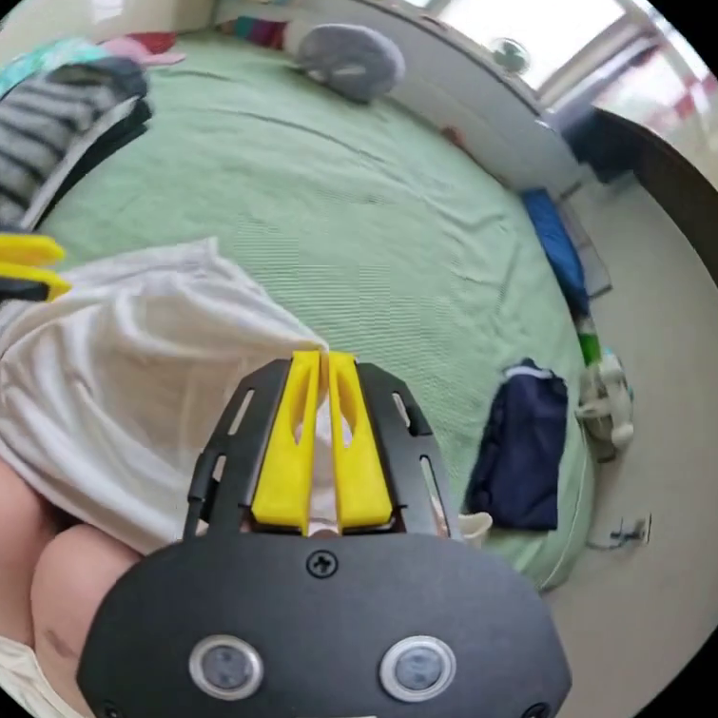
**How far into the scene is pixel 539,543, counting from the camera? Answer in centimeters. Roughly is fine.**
The depth is 33 cm.

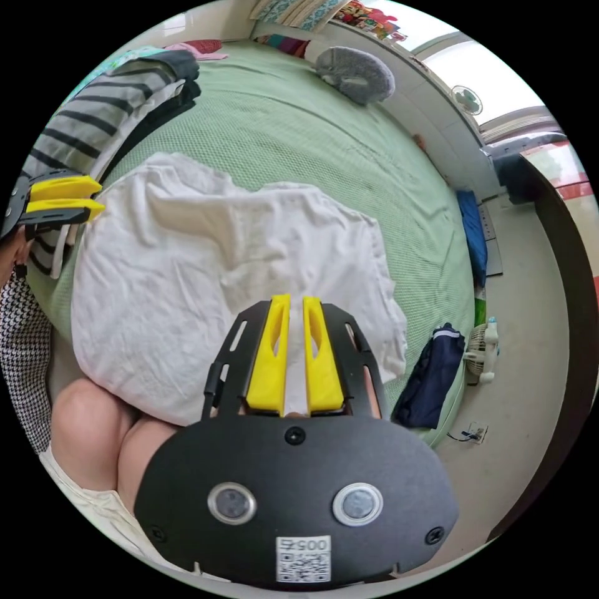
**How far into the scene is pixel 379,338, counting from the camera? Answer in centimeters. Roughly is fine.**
The depth is 23 cm.

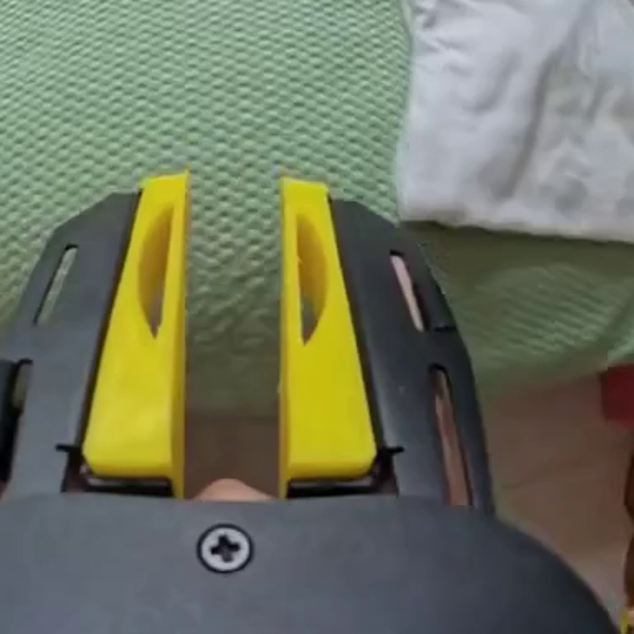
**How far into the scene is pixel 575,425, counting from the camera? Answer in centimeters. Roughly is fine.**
The depth is 73 cm.

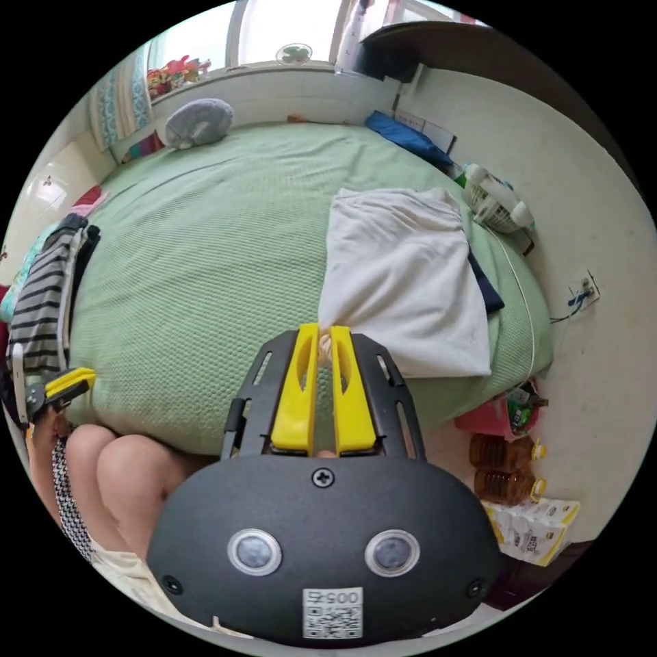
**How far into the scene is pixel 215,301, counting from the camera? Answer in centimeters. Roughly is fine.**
The depth is 21 cm.

